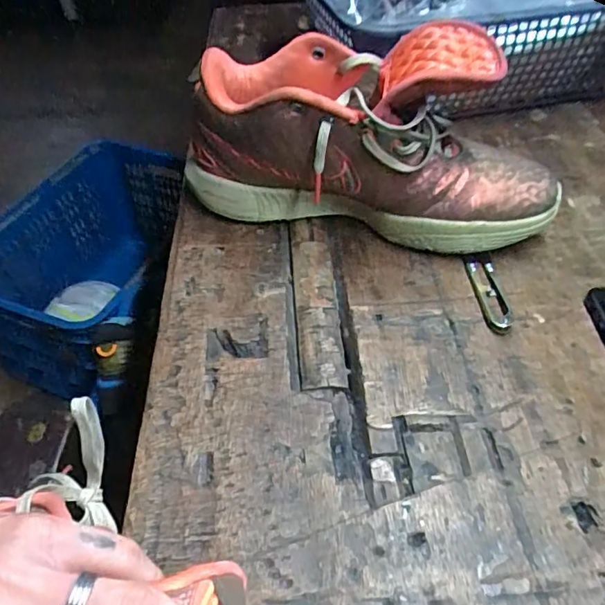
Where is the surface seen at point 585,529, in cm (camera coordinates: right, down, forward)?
(15.4, 12.4, 28.4)

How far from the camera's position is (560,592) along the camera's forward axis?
0.262 m

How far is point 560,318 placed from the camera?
391mm

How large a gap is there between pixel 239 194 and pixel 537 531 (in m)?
0.321

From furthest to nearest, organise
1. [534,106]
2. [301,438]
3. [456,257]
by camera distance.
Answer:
1. [534,106]
2. [456,257]
3. [301,438]

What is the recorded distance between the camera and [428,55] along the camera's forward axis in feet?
1.278

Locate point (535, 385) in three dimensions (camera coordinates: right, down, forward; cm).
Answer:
(15.5, 5.5, 34.6)

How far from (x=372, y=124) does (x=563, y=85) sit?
0.350 metres

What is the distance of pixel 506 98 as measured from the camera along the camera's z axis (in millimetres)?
574

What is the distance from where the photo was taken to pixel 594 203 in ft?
1.583

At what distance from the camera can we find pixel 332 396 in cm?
34.0

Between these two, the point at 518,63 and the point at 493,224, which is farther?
the point at 518,63

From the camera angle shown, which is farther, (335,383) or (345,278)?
(345,278)

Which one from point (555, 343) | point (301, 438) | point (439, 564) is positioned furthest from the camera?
point (555, 343)

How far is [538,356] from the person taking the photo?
36.5 centimetres

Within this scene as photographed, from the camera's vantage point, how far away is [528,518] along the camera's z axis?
0.287 m

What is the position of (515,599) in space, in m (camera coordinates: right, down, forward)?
(0.106, 0.148, 0.260)

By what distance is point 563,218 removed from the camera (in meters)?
0.465

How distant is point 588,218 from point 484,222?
133 millimetres

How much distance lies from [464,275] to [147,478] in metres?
0.277

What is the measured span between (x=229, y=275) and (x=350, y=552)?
0.741 feet

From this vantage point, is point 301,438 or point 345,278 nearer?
point 301,438

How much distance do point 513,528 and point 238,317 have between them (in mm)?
223
